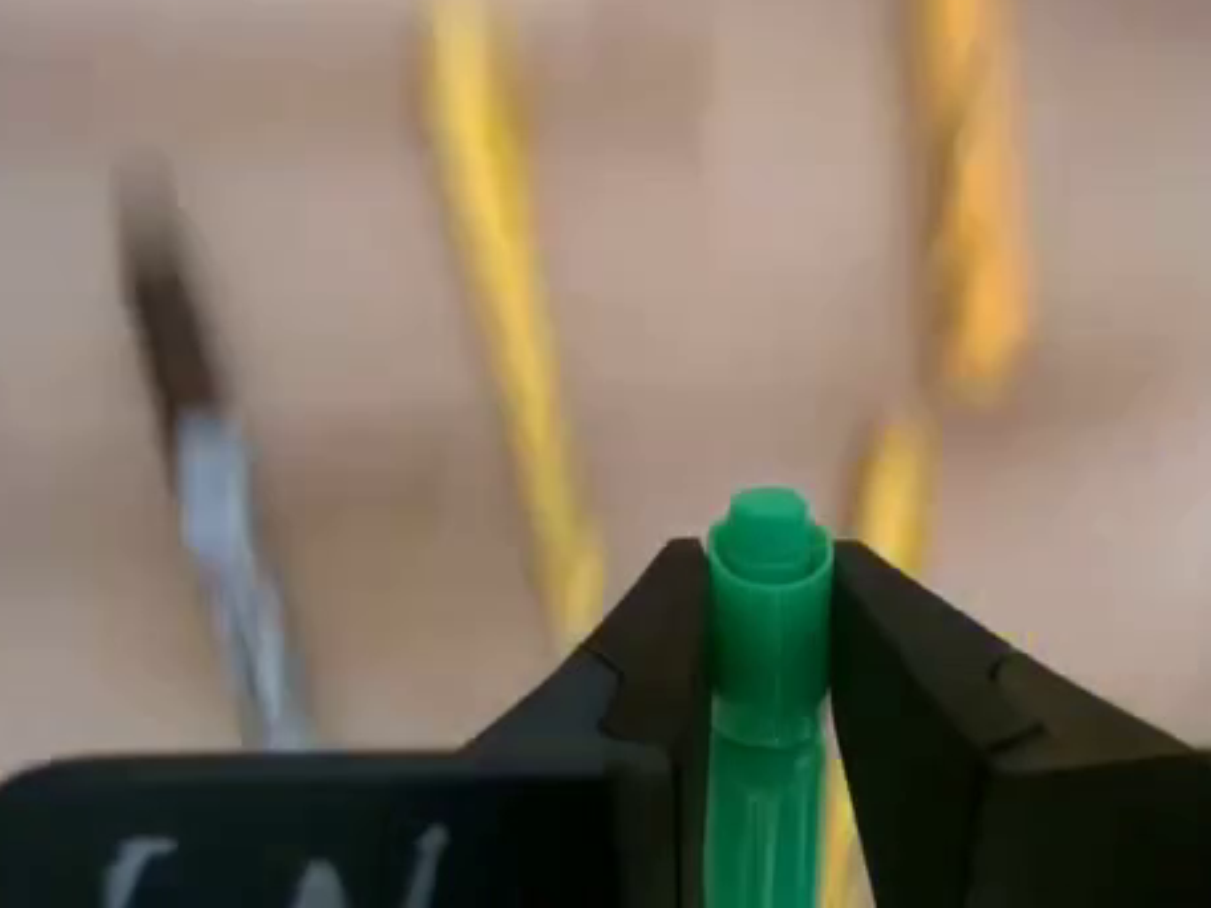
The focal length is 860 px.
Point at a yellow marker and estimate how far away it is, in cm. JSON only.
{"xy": [479, 136], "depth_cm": 17.6}
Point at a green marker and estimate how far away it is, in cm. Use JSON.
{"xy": [774, 550], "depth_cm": 9.3}
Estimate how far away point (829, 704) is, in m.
0.097
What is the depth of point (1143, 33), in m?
0.251
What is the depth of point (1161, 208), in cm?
25.3
